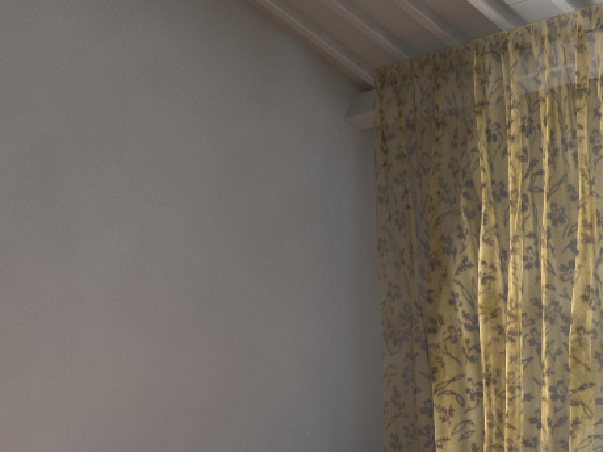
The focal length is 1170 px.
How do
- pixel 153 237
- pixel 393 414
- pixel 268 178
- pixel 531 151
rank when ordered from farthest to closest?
pixel 393 414
pixel 531 151
pixel 268 178
pixel 153 237

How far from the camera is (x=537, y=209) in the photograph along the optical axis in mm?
15153

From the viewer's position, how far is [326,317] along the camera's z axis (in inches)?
274

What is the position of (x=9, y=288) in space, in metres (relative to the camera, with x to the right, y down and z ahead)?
(-1.46, 0.31, 5.92)

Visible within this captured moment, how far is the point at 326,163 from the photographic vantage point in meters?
7.03

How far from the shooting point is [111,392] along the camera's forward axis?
20.3 feet

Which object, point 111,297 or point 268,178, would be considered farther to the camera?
point 268,178

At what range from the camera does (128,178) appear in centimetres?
631

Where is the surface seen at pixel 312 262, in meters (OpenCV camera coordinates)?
(0.06, 0.21, 6.93)

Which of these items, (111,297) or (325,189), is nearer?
(111,297)

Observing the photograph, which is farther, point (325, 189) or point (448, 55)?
point (448, 55)

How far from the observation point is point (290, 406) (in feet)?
22.2

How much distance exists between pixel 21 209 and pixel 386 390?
38.5 ft

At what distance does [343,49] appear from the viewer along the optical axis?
682cm

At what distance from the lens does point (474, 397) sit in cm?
1599

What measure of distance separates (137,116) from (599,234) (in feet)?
28.5

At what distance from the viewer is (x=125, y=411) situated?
621cm

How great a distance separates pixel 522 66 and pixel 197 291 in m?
9.77

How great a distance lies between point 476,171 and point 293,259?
32.9 ft

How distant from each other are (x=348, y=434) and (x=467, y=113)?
9.80 m

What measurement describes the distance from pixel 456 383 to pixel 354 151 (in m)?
9.80

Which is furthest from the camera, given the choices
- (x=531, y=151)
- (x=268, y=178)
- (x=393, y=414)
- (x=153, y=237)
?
(x=393, y=414)

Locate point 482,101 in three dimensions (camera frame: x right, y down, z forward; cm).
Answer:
(387, -265, 2473)
